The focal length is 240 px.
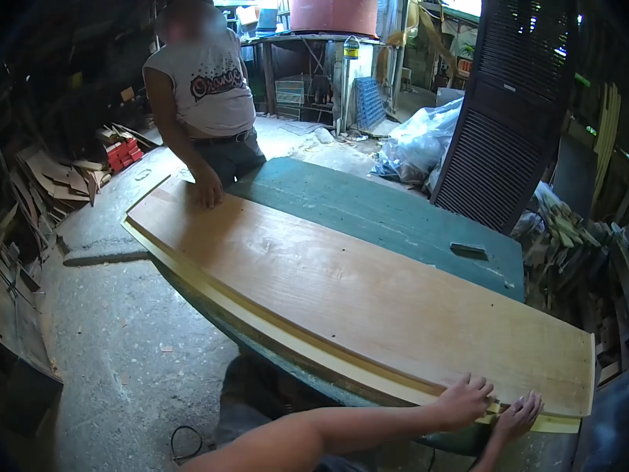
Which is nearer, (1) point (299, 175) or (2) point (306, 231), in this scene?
(2) point (306, 231)

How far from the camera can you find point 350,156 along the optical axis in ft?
8.65

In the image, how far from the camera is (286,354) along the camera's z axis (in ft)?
1.62

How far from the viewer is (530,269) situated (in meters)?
1.22

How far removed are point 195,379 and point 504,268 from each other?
148.8 centimetres

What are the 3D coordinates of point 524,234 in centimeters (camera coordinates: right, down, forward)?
(149.2, -3.7, 122.8)

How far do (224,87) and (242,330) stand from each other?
0.83m

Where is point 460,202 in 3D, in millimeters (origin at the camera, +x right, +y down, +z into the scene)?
(971, -237, 1385)

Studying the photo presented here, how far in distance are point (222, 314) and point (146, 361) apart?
1.07m

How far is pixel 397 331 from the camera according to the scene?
18.73 inches

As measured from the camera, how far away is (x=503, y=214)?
1.08 metres

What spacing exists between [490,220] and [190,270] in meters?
1.53

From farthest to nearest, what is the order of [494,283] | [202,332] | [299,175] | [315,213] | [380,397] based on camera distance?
[202,332]
[299,175]
[315,213]
[494,283]
[380,397]

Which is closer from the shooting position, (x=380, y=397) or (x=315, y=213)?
(x=380, y=397)

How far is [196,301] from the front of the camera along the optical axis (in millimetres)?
615

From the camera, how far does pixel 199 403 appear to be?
898mm

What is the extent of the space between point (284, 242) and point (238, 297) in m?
0.20

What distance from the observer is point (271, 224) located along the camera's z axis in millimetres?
730

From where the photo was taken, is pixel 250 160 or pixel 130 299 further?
pixel 130 299

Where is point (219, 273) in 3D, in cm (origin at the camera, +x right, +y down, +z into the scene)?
(-25.5, 9.9, 60.9)

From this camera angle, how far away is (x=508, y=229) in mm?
1080

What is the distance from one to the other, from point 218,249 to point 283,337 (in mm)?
326

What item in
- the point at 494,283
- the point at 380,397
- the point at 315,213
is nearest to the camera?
the point at 380,397
